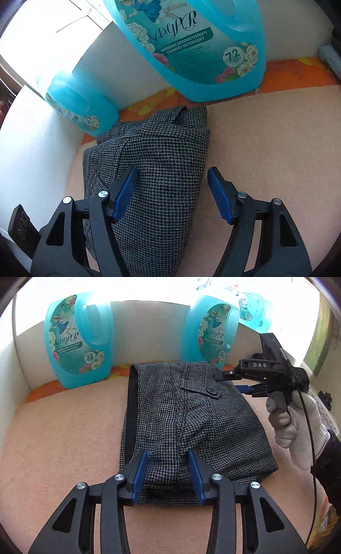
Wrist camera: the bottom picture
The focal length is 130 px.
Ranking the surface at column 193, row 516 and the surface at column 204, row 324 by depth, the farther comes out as the surface at column 204, row 324.
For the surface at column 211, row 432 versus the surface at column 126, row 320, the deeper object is the surface at column 126, row 320.
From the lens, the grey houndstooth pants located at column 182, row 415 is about 14 cm away.
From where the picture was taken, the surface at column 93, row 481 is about 12 cm away.
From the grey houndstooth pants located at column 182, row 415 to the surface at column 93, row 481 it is 13 cm.
